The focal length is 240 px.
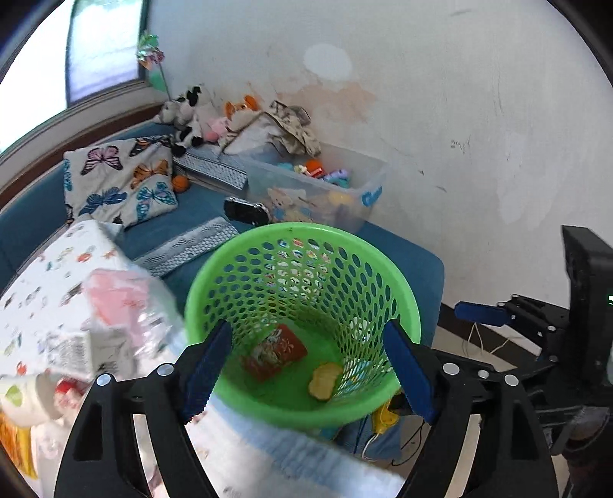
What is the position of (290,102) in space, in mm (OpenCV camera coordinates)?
(-62, -635, 796)

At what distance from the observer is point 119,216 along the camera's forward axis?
748mm

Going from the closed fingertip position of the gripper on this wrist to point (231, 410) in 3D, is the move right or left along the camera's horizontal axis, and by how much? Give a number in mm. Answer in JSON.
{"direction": "left", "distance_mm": 64}

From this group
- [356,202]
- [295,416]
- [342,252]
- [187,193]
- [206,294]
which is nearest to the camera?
[295,416]

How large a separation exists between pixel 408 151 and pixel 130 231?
3.621 feet

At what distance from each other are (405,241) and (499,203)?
1.295ft

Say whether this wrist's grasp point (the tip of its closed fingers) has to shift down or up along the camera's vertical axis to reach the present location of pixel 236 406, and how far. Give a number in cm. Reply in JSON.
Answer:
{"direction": "down", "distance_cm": 9.0}

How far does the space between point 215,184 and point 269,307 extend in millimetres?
776

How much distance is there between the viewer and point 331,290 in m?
0.403

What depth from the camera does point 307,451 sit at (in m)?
0.147

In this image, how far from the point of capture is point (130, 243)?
0.733 m

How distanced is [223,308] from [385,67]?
31.84 inches

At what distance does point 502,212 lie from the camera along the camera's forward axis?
577 millimetres

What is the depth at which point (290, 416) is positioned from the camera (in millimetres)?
168

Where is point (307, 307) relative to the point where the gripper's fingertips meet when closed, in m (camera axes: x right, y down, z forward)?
(0.003, 0.054, 0.315)

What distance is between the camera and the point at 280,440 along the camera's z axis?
0.501 ft

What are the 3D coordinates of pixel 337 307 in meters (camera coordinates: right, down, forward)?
(0.056, 0.083, 0.412)

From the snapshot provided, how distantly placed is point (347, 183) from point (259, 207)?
32.1cm

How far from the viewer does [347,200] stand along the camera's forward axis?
616 mm

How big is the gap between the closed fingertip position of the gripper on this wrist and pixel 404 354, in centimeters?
6.1

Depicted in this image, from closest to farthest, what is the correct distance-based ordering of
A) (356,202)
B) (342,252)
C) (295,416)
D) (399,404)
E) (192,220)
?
(295,416) → (342,252) → (399,404) → (356,202) → (192,220)

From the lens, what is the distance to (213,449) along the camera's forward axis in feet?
0.452

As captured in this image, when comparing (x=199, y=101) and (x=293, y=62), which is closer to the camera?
(x=293, y=62)

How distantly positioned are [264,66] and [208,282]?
968mm

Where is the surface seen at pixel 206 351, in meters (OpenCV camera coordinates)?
(-0.040, 0.037, 0.084)
